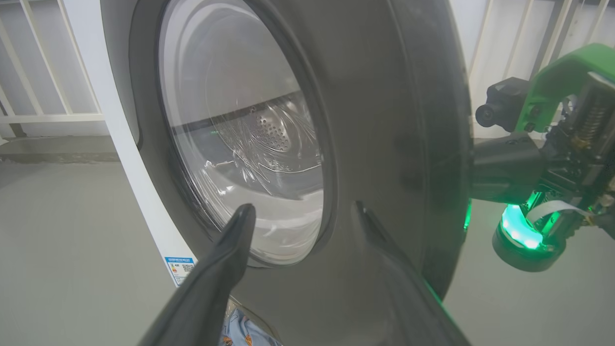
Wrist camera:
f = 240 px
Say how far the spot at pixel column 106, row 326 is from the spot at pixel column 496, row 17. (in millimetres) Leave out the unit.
1679
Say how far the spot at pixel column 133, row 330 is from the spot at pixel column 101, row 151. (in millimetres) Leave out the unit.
988
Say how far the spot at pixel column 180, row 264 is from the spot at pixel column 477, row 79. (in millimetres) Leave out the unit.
1393
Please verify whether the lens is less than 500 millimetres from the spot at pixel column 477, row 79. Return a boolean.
false
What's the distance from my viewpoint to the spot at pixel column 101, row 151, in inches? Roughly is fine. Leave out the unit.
45
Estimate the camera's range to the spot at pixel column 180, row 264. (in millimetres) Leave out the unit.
547
